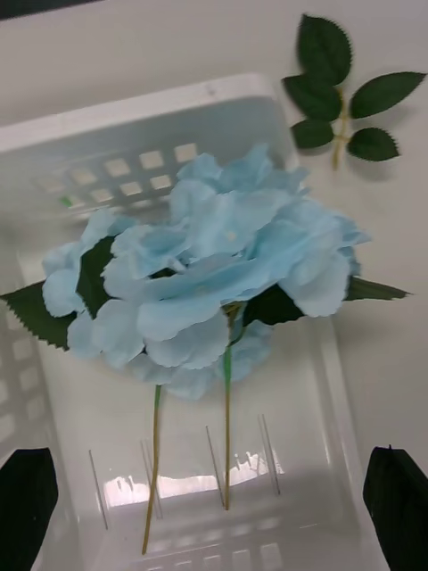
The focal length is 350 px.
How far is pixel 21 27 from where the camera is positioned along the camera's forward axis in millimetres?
325

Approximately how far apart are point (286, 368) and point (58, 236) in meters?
0.24

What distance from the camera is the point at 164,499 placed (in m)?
0.31

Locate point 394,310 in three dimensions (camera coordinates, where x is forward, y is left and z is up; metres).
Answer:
(0.320, -0.168, -0.023)

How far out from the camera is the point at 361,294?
23.8 cm

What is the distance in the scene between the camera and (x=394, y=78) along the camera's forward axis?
28.9cm

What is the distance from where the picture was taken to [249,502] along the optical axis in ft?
1.02

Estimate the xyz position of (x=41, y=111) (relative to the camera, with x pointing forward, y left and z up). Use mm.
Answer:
(325, 160, 164)

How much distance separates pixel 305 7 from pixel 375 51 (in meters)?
0.08

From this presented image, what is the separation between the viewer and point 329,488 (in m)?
0.31

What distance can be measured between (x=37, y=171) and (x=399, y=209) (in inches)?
11.89

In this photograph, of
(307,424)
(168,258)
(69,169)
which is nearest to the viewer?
(168,258)

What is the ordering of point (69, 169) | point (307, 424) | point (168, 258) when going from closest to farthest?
point (168, 258) → point (69, 169) → point (307, 424)

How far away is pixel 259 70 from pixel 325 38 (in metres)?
0.06

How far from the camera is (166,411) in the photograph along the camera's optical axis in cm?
31.4

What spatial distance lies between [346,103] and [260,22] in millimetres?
110

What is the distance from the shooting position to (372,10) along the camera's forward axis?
1.056 ft

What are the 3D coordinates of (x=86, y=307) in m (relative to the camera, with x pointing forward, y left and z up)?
(0.229, 0.082, -0.014)

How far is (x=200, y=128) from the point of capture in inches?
8.64

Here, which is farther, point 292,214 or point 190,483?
point 190,483

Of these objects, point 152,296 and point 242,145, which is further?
point 242,145

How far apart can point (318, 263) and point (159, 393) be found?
0.20 m

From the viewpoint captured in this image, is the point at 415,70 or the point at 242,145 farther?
the point at 415,70
